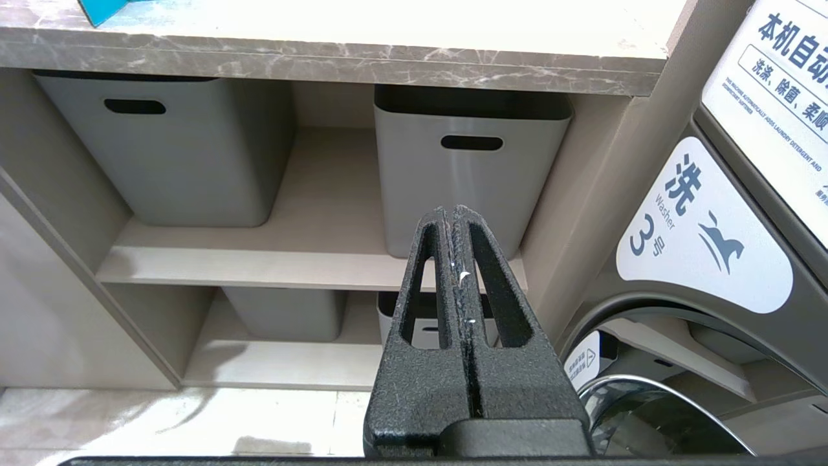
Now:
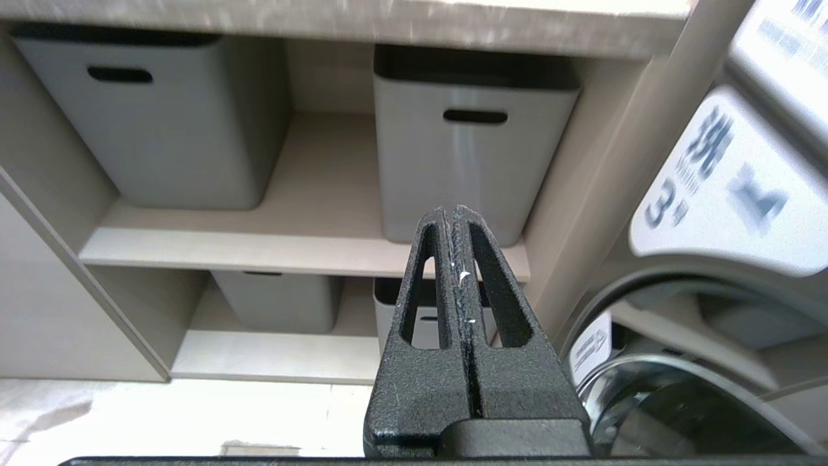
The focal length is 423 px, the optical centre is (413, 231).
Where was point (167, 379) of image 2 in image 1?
[179, 388]
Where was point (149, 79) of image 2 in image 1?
[162, 110]
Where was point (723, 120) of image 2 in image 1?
[693, 166]
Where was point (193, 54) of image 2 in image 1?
[203, 86]
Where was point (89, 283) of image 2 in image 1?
[106, 300]
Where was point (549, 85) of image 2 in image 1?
[542, 112]
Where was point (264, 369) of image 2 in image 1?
[272, 378]
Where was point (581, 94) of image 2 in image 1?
[571, 123]
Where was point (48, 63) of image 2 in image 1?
[68, 96]
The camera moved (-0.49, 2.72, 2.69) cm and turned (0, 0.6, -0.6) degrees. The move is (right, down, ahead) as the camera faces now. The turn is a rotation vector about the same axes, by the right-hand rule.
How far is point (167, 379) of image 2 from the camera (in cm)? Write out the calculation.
Same point in image 1: (179, 388)
Lens distortion: small
Corrected for the turn = (179, 388) rotated by (0, -0.6, 0.6) degrees = (172, 386)
Shift in y = 386 - 379 = 7 px, too small to triangulate
Estimated depth ~ 96.1 cm
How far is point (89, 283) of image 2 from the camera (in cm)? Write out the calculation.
Same point in image 1: (106, 300)
Lens distortion: small
Corrected for the turn = (106, 300) rotated by (0, -0.6, 0.6) degrees = (98, 297)
Shift in y = 297 - 283 = 14 px
Pixels from centre = 297 - 231 = 66 px
Depth = (focal length * move down - pixels from centre * move ahead) / shift = (423 * 2.72 - 66 * 2.69) / 14 = (1150.56 - 177.54) / 14 = 973.02 / 14 = 69.5 cm
